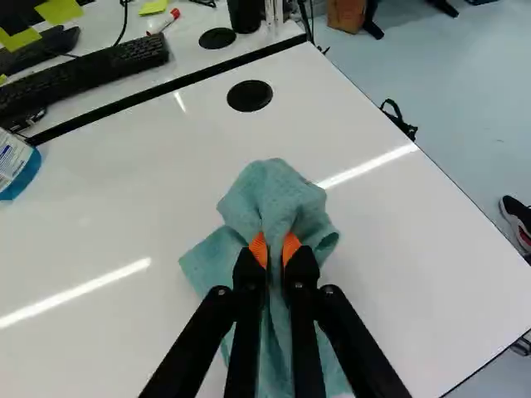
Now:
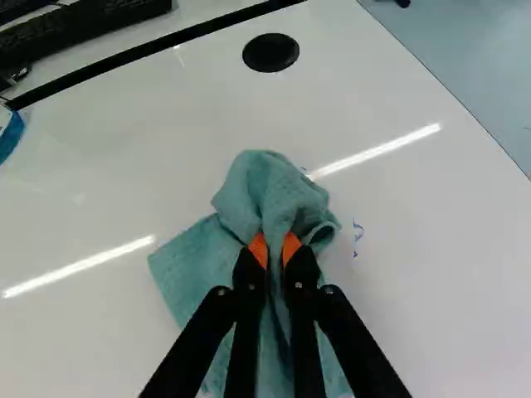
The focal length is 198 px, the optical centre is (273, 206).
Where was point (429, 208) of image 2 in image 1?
[375, 214]
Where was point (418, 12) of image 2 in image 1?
[390, 43]
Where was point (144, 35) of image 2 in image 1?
[146, 82]
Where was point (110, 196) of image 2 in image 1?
[119, 216]
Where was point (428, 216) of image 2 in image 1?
[375, 221]
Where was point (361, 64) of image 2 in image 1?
[322, 102]
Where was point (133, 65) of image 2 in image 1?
[137, 107]
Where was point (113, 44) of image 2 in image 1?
[119, 90]
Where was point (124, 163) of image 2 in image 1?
[131, 188]
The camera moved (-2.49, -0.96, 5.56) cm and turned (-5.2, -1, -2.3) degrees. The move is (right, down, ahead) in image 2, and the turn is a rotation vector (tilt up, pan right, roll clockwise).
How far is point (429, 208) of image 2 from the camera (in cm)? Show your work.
Same point in image 1: (375, 214)
Lens distortion: small
With the camera's turn undone = (375, 214) rotated by (5.2, 1, 2.3) degrees = (379, 200)
Shift in x = 379 - 429 = -50 px
Pixels from centre = 379 - 273 = 106 px
Depth = (focal length · move right - pixels from centre · move ahead) / shift = (198 · (-2.49) - 106 · 5.56) / (-50) = (-493.02 - 589.36) / (-50) = -1082.38 / (-50) = 21.6 cm
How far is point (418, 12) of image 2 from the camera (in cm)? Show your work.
Same point in image 1: (390, 43)
Lens distortion: too large to triangulate
Depth ≈ 147.8 cm
